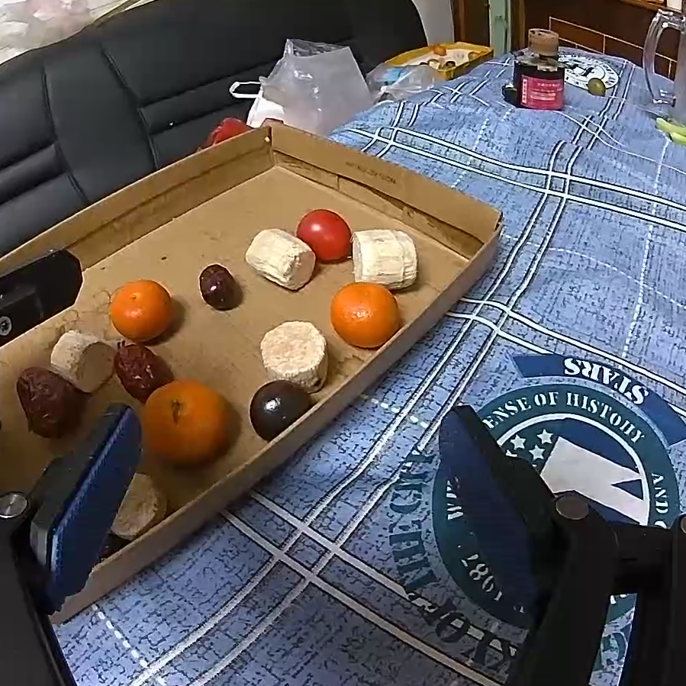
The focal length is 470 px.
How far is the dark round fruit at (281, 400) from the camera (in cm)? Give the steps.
Physical size ≈ 2.5 cm
Opposite edges: (252, 425), (298, 386)
Apparent size = √((298 - 252)² + (425 - 386)²) = 60 px
Depth = focal length × physical size / apparent size = 470 × 2.5 / 60 = 19.6 cm
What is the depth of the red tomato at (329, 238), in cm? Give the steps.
Physical size ≈ 3.4 cm
Opposite edges: (307, 213), (346, 257)
Apparent size = √((346 - 307)² + (257 - 213)²) = 59 px
Depth = focal length × physical size / apparent size = 470 × 3.4 / 59 = 27.1 cm
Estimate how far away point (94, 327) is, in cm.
25.4
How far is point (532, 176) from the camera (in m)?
0.322
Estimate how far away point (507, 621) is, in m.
0.125
